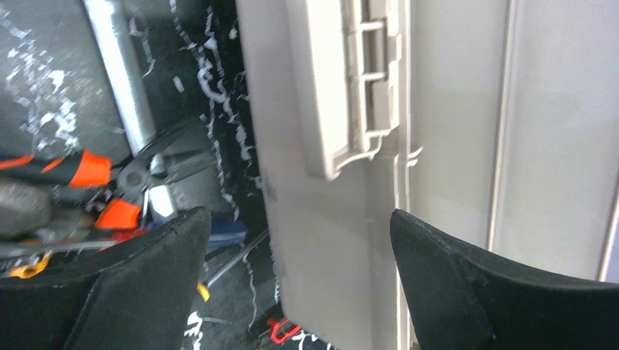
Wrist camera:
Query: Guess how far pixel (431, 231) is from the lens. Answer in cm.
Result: 10.9
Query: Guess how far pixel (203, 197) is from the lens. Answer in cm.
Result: 23.8
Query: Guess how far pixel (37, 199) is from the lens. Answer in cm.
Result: 15.3
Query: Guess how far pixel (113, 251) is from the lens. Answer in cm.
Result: 9.1
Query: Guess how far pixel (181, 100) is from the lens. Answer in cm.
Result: 21.6
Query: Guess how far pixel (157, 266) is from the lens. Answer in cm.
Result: 9.7
